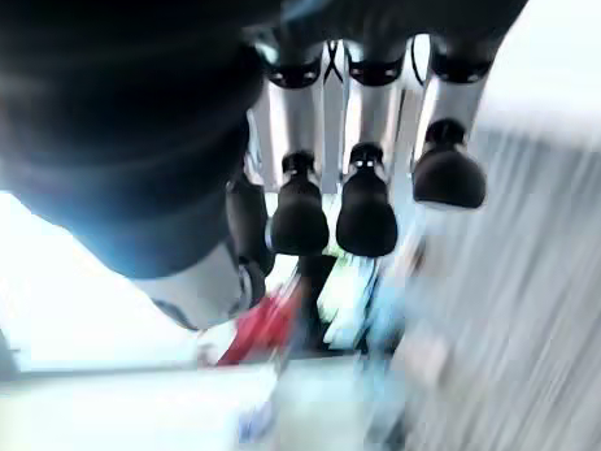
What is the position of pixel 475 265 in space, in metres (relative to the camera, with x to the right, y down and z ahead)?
(0.523, 0.120, 1.212)

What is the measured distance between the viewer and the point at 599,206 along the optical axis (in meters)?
0.814

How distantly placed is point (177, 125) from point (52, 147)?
0.019 m

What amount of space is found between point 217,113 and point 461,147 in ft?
0.374

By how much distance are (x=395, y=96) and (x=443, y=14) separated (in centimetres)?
8.0

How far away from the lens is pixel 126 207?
0.076m

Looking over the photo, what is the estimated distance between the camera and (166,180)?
74 mm

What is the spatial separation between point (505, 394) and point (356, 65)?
1.168 meters

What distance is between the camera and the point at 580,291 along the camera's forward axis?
0.842m

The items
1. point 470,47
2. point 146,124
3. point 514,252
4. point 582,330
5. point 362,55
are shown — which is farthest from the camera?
point 514,252

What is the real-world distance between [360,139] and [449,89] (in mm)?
39

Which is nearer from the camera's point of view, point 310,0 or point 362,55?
point 310,0

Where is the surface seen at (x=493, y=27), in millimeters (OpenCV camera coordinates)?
(36, -37, 78)

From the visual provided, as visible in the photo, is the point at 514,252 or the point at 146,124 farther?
the point at 514,252

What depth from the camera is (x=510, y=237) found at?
3.498ft

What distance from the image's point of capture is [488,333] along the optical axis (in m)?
1.139

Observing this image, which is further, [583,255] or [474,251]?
[474,251]

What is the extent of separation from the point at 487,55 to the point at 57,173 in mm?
93

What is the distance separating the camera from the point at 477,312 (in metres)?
1.195

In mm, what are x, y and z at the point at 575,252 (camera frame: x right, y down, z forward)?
(583, 58, 863)

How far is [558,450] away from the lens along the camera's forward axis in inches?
34.65

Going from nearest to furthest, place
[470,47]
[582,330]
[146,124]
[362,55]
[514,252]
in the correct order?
[146,124]
[470,47]
[362,55]
[582,330]
[514,252]

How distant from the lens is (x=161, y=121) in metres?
0.061
